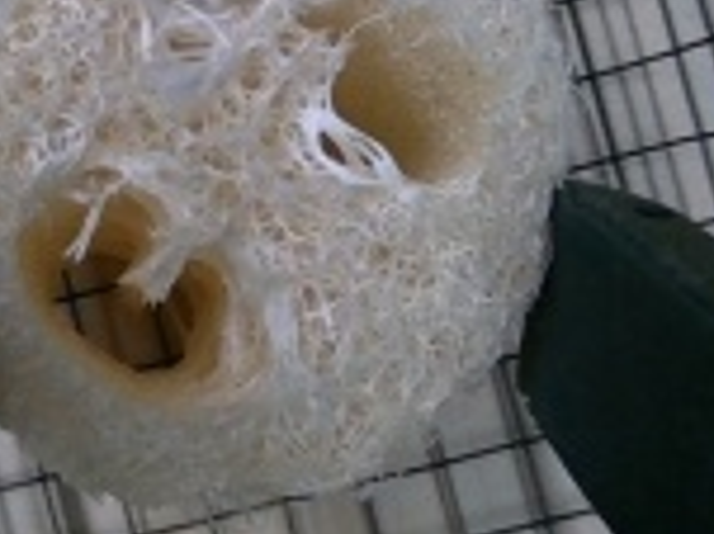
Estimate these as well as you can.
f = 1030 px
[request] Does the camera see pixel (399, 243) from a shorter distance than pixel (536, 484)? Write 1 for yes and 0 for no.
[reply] 1
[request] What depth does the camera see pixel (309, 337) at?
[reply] 0.087 meters.
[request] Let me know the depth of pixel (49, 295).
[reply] 0.087 meters.
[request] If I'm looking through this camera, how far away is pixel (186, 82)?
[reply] 0.082 meters.
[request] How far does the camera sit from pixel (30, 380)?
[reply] 0.087 meters.
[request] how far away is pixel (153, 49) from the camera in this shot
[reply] 0.081 meters.
